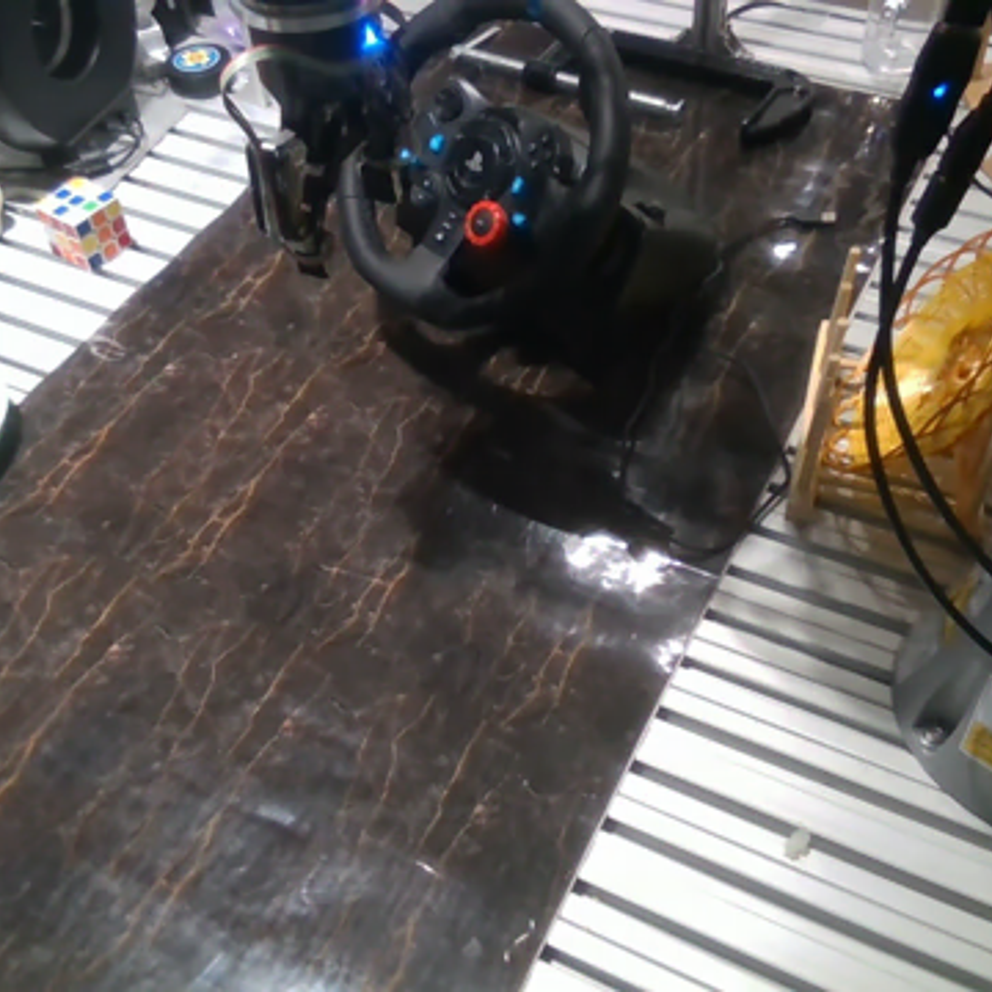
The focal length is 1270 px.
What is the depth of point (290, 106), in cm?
72.4
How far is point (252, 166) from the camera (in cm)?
72.6
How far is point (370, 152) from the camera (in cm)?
83.2
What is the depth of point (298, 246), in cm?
77.7
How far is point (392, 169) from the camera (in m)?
0.835
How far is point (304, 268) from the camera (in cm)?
78.9
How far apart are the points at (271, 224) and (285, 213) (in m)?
0.018
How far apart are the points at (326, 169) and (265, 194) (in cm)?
4.2
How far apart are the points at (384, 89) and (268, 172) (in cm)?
12.9
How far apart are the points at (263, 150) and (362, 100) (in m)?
0.081
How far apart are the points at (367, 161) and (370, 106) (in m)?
0.073
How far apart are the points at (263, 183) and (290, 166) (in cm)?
2.1
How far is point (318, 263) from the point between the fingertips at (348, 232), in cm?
5.1
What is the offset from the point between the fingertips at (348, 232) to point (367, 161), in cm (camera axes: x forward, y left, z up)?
0.8, -1.2, 4.9
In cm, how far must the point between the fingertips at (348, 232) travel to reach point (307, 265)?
5.7
